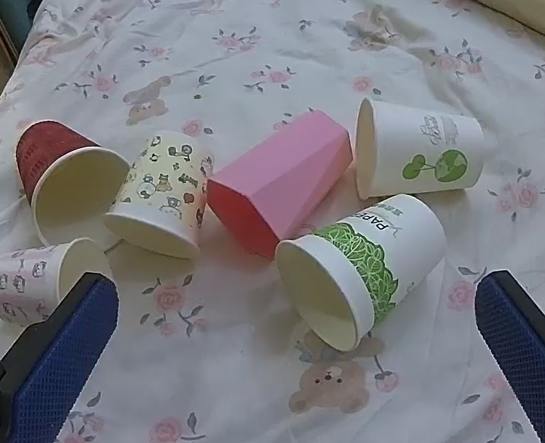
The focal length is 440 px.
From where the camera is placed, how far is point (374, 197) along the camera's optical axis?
313 mm

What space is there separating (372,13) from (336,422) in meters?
0.415

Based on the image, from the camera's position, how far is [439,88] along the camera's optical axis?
36.0 cm

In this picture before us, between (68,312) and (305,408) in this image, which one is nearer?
(68,312)

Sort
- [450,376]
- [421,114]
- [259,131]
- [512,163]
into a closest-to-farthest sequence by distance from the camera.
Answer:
[450,376]
[421,114]
[512,163]
[259,131]

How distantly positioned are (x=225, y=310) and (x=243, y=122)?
17.5 cm

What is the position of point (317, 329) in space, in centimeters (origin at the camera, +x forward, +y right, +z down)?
(26.4, 2.7, 6.8)

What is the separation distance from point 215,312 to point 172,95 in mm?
238

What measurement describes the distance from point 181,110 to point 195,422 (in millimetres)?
284

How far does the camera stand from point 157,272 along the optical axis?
31.3 cm

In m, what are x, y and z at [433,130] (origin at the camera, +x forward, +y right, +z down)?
(0.269, 0.106, -0.058)

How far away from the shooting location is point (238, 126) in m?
0.381

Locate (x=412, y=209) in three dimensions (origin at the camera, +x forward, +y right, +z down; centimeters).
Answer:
(24.6, 8.1, -0.6)

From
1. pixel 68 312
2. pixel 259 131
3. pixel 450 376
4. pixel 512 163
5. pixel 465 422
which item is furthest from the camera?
pixel 259 131

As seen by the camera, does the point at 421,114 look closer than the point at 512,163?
Yes

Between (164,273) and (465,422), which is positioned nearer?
(465,422)

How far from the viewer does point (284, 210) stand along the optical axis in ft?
0.887

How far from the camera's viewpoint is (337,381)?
0.240 m

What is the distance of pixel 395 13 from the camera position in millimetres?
424

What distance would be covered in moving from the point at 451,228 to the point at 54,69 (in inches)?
18.82

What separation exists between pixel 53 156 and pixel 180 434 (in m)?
0.202

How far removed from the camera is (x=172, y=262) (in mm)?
316

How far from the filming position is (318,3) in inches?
18.70
